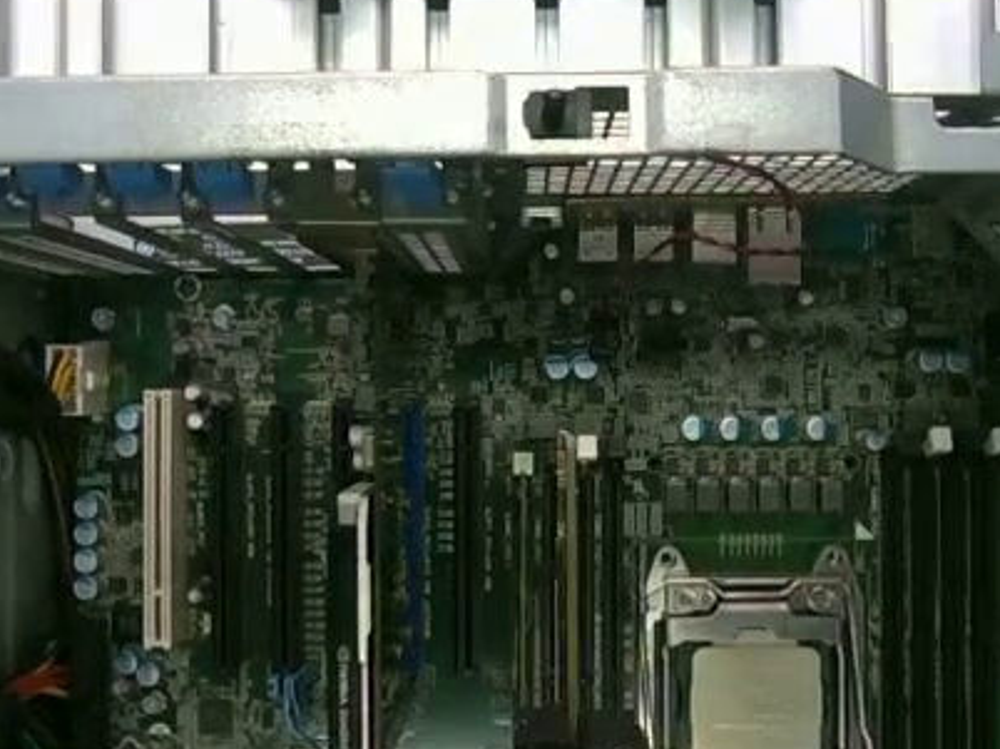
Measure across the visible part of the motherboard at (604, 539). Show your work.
Actual size ~ 30.3 cm
Edges: (75, 588), (974, 505)
Size in the image = sqrt((974 - 75)**2 + (588 - 505)**2) = 903 px
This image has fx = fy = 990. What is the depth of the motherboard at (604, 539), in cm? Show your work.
Distance = focal length * actual size / size in the image = 990 * 30.3 / 903 = 33.2 cm
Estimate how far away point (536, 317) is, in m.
0.337
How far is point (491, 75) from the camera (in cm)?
18.7
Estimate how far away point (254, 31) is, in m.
0.358
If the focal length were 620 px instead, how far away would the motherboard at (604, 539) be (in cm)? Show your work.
Distance = focal length * actual size / size in the image = 620 * 30.3 / 903 = 20.8 cm
